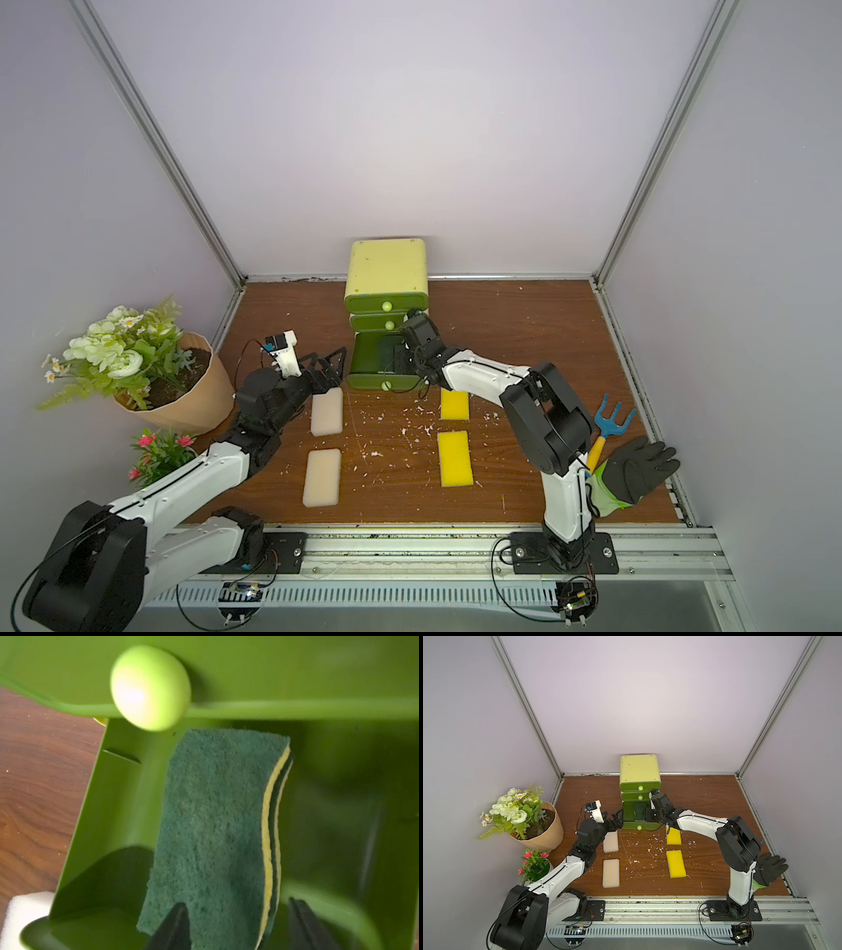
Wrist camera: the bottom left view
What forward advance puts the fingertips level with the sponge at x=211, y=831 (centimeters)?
4.4cm
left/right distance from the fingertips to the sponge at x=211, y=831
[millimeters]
left by 11mm
